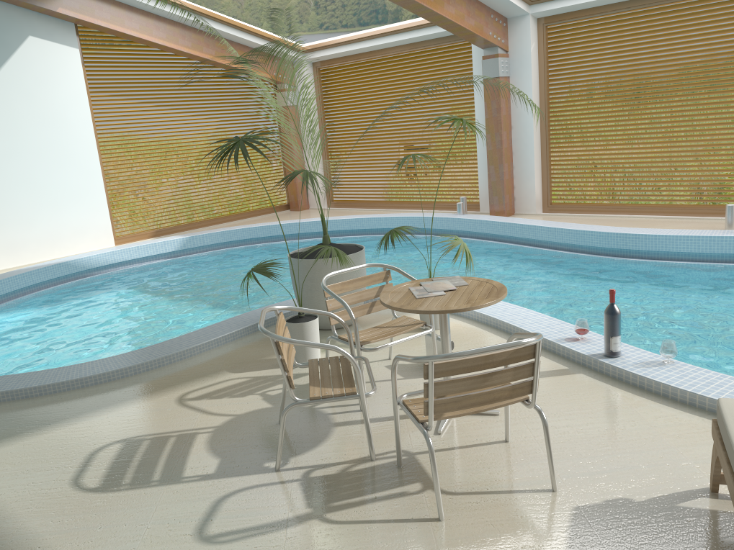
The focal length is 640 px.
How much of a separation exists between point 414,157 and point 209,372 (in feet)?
7.36

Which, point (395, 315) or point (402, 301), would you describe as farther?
point (395, 315)

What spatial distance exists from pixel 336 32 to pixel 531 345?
55.2 feet

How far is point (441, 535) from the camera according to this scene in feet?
8.57

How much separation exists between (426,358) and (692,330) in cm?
370

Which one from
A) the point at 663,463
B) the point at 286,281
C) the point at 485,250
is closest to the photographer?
the point at 663,463

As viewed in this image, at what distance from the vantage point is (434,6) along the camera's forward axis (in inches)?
335

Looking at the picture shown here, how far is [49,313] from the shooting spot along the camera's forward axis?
7.94 meters

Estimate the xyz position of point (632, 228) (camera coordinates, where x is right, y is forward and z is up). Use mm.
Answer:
(3367, 8089, 588)

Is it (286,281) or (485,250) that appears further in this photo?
(485,250)

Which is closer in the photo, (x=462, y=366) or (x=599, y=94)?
(x=462, y=366)

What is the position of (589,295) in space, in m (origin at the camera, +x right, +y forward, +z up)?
(2.30, 6.59, -0.21)

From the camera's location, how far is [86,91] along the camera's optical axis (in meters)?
10.4

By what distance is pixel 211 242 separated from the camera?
442 inches

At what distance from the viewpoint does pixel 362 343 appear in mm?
3895

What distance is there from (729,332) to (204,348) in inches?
168

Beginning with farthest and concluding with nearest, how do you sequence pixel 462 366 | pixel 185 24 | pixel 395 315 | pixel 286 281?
pixel 185 24, pixel 286 281, pixel 395 315, pixel 462 366

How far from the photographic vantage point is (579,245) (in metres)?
8.53

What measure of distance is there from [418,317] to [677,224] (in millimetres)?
4803

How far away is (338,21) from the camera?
17.9 meters

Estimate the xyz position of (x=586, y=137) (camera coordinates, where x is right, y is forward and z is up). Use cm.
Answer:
(342, 994, 215)

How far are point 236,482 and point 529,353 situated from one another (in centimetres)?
156

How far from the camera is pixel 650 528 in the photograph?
254 centimetres
